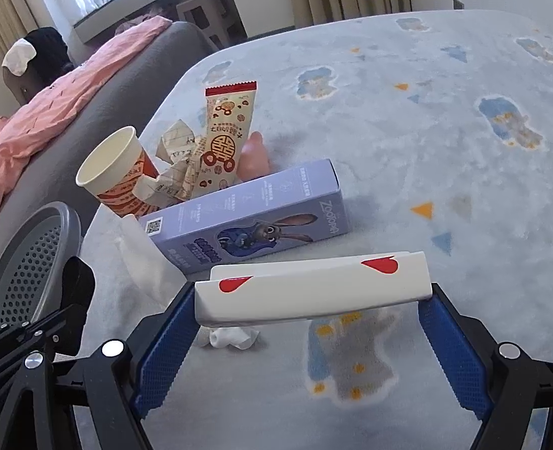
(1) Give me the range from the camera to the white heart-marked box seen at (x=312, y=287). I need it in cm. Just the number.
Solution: 10.7
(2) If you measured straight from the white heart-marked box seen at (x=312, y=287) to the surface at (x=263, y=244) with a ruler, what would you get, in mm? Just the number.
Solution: 109
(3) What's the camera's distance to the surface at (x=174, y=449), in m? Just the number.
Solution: 0.153
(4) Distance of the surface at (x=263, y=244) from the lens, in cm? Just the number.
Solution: 21.3
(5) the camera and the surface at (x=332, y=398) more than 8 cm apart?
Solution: yes
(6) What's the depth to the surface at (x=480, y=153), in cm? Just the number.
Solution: 21.0
